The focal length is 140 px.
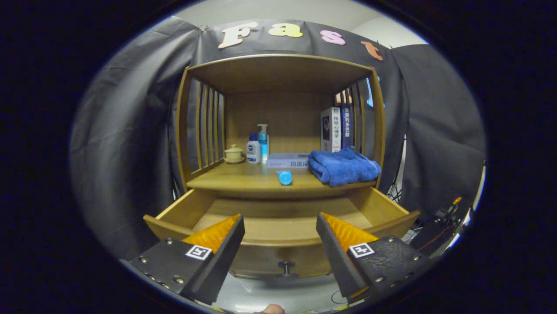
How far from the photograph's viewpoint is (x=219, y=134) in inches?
24.01

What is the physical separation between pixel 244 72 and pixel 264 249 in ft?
1.722

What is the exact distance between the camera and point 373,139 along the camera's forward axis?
736 mm

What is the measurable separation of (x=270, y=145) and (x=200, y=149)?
13.05 inches

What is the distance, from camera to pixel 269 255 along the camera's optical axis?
0.562 feet

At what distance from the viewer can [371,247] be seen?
0.063 meters

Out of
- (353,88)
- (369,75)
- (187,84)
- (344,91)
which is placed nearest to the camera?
(187,84)

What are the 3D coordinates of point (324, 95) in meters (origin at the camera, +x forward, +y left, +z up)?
(0.616, -0.210, 0.384)

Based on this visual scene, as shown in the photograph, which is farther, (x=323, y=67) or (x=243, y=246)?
(x=323, y=67)

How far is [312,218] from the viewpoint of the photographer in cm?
36.5

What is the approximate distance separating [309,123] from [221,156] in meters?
0.447

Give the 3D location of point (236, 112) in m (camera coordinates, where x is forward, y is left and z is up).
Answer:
(0.628, 0.221, 0.276)

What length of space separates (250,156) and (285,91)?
0.386m

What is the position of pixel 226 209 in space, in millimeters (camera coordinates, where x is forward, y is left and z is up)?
(399, 175, -168)

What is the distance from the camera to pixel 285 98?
2.035 ft

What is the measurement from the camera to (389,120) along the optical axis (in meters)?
0.708

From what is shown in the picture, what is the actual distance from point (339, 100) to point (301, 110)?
20.0cm

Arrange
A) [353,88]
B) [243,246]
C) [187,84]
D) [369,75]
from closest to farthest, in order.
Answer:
[243,246] → [187,84] → [369,75] → [353,88]

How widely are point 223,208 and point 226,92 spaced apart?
0.566m

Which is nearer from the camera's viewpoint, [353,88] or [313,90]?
[353,88]

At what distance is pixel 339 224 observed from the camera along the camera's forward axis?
11.6 centimetres

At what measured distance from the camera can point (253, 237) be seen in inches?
11.23

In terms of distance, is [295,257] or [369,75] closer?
[295,257]
